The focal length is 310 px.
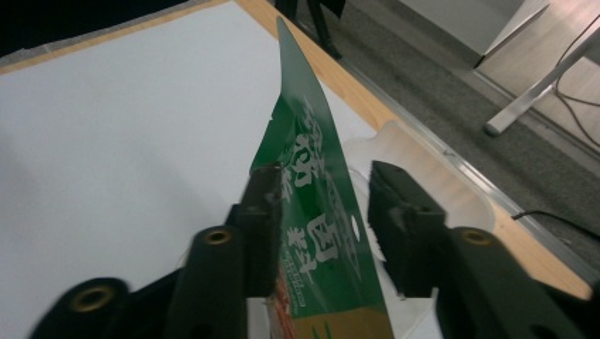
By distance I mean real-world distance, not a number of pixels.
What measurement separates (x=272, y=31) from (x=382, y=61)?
106.5cm

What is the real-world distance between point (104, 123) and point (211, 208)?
0.539 feet

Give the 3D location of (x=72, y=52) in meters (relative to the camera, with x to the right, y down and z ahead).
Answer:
(-0.291, -0.151, 0.392)

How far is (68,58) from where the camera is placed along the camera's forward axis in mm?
387

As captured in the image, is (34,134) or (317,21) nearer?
(34,134)

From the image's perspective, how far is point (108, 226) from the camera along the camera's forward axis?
0.291 meters

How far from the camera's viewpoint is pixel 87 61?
38.8cm

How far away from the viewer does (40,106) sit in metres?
0.347

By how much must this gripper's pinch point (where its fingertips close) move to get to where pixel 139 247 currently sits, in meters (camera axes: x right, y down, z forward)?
(-0.158, 0.064, 0.173)

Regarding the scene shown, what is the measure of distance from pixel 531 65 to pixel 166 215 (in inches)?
73.45

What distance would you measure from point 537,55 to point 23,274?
2.078m

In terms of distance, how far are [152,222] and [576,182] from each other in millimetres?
1534

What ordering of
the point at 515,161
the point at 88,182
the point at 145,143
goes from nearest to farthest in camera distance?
the point at 88,182 < the point at 145,143 < the point at 515,161

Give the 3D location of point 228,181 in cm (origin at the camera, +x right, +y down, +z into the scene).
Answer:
(-7.5, 1.2, 33.0)

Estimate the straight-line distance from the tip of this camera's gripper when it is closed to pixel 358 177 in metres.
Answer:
0.235

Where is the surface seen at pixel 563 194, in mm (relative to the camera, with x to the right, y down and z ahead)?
(1018, 92, 1169)

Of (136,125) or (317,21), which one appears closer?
(136,125)

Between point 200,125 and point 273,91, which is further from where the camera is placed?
point 273,91

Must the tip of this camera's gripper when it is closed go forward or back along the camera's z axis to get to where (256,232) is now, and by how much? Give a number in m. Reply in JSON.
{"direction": "back", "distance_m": 0.037}

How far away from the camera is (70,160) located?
319mm

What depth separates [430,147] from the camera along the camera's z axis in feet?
0.921

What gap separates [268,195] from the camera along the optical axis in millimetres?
85

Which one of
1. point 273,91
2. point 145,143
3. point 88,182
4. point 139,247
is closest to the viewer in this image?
point 139,247

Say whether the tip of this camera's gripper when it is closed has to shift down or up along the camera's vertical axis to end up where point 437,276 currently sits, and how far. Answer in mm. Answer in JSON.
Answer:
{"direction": "down", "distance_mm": 18}

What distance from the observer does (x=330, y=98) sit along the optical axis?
413mm

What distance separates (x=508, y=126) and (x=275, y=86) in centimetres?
128.7

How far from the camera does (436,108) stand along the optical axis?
130.3 centimetres
